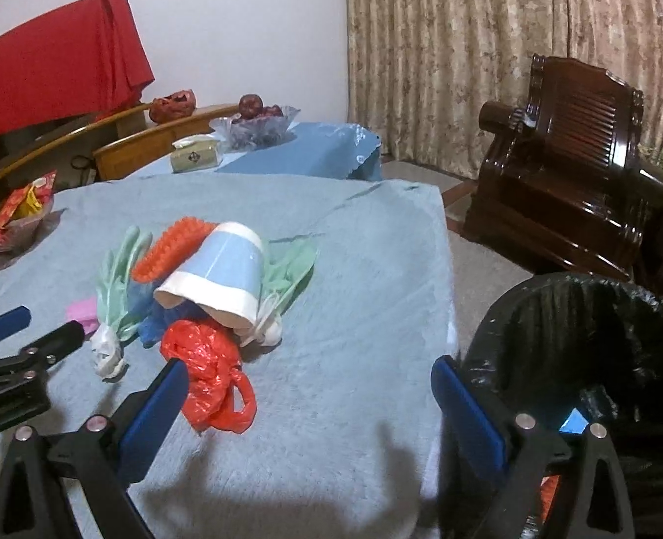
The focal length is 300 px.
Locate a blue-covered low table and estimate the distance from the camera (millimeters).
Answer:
(305, 149), 732 millimeters

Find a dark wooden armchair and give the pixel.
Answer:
[570, 168]

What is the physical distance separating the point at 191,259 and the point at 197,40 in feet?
6.32

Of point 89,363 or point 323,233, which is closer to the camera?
point 89,363

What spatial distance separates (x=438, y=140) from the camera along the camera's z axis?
79.77 inches

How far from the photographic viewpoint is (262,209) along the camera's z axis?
436 millimetres

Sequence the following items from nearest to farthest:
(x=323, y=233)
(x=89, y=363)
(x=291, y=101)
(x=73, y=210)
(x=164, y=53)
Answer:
1. (x=89, y=363)
2. (x=323, y=233)
3. (x=73, y=210)
4. (x=164, y=53)
5. (x=291, y=101)

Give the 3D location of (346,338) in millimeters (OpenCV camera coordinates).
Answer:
(12, 55, 236)

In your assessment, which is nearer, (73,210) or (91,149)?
(73,210)

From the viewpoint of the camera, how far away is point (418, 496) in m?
0.12

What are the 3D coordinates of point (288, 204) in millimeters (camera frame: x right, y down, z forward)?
(-64, -98, 443)

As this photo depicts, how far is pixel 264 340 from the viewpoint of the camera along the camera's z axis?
0.708 ft

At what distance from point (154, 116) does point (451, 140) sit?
193.1 cm

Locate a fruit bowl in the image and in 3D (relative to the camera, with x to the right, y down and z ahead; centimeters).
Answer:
(261, 122), at (-17.7, -38.3, 70.1)

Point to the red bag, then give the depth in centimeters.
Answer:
[207,380], 17.5 centimeters

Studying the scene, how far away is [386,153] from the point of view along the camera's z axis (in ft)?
7.86

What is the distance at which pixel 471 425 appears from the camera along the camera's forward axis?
7.4 centimetres

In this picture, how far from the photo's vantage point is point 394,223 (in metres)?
0.37

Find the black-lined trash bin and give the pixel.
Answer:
[604,360]

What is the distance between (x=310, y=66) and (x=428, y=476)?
99.47 inches

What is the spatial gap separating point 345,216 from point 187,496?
0.36m

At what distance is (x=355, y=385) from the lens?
0.645ft
